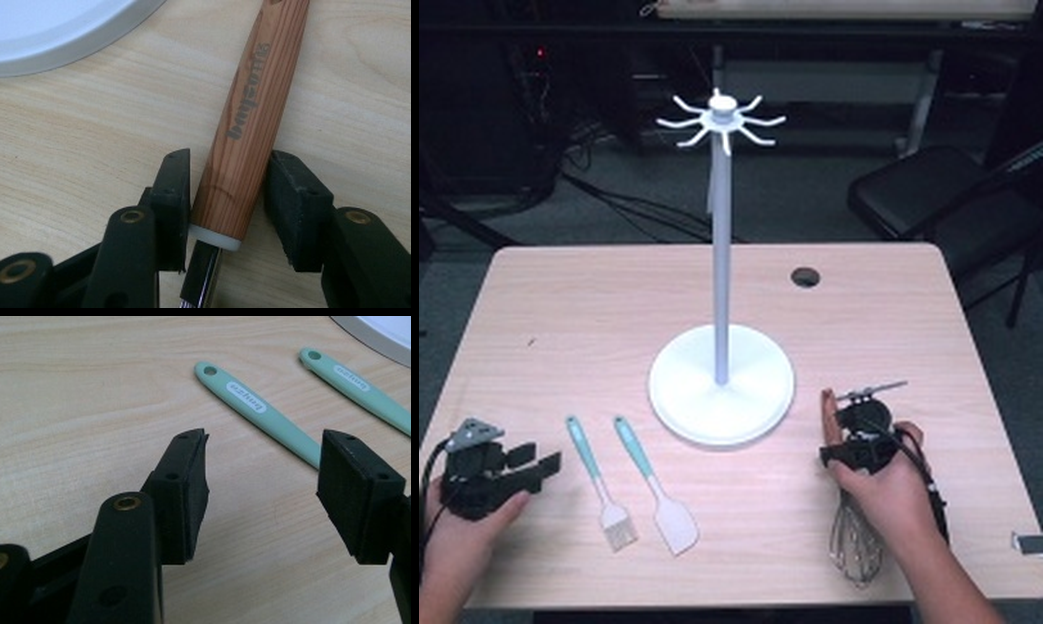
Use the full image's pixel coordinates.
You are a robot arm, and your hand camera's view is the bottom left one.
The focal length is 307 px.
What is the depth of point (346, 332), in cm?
21.5
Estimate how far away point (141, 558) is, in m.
0.055
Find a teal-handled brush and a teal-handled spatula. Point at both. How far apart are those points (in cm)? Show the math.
Teal-handled brush: at (262, 413), depth ≈ 15.6 cm
Teal-handled spatula: at (382, 406), depth ≈ 17.7 cm
Offset in the image plane ≈ 7.1 cm
Depth offset = 17.7 − 15.6 = 2.1 cm
Straight-line distance = √(offset in the image plane² + depth offset²) = √(7.1² + 2.1²) = 7.4 cm
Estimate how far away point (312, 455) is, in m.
0.152
